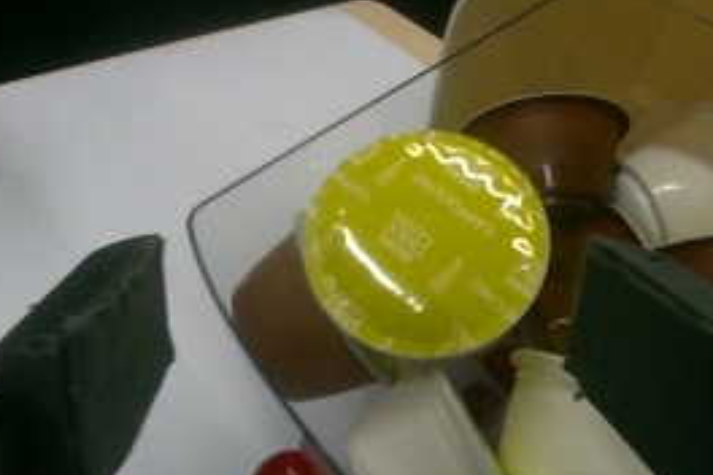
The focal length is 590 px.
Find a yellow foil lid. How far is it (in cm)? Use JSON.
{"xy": [425, 222], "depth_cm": 12.7}
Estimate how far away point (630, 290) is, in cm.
8.0
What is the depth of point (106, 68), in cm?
44.3
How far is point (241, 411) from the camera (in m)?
0.262
